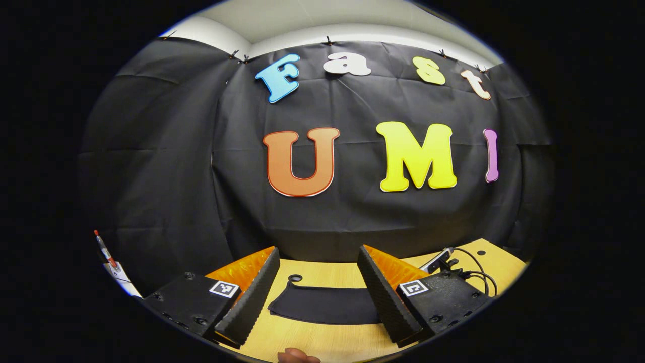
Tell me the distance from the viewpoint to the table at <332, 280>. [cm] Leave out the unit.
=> 53.2
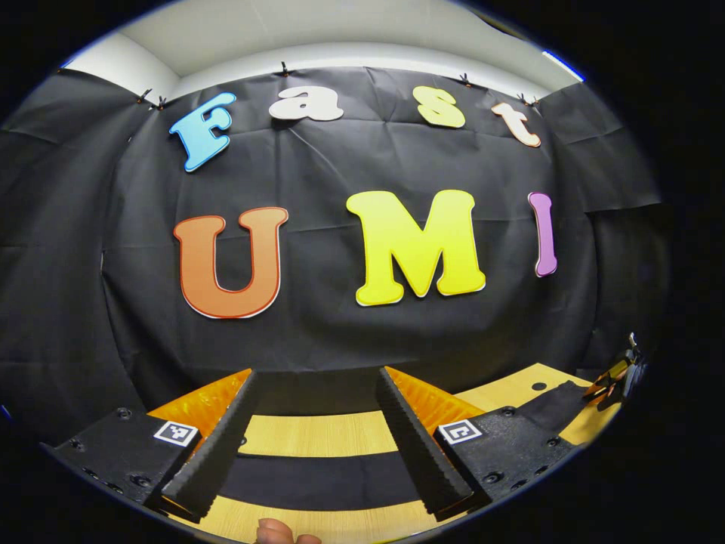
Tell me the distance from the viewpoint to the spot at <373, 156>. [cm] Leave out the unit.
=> 60.4
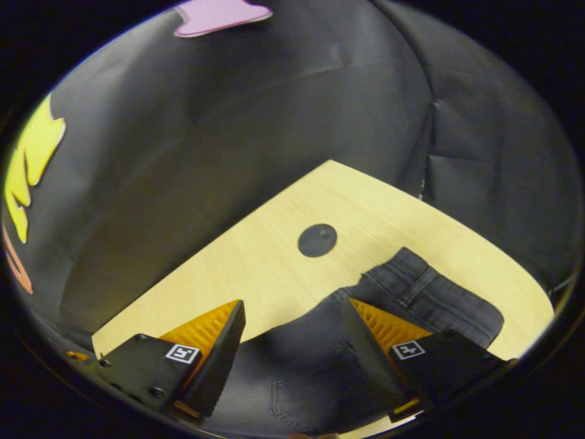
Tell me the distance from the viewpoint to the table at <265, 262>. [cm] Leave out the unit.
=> 27.3
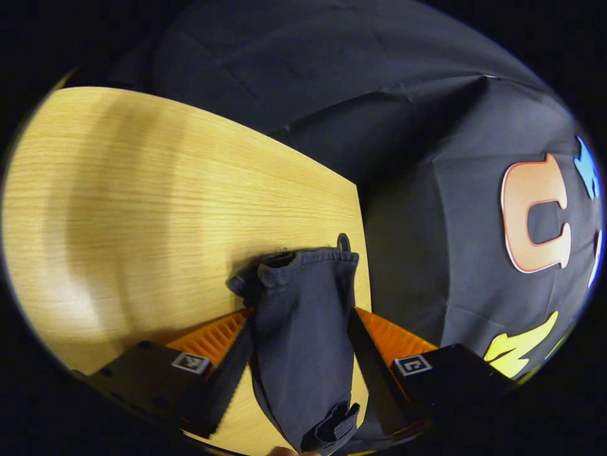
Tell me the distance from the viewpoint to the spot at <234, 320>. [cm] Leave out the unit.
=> 11.4
